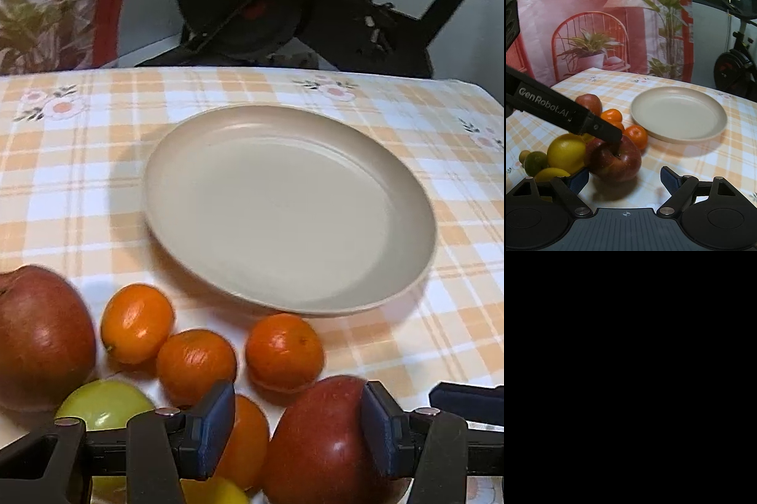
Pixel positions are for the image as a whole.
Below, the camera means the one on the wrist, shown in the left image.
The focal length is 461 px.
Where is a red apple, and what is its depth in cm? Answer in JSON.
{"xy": [327, 451], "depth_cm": 13.9}
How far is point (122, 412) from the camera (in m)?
0.163
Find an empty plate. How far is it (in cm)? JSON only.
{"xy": [290, 209], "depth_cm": 30.9}
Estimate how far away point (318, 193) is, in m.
0.324
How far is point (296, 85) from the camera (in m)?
0.438
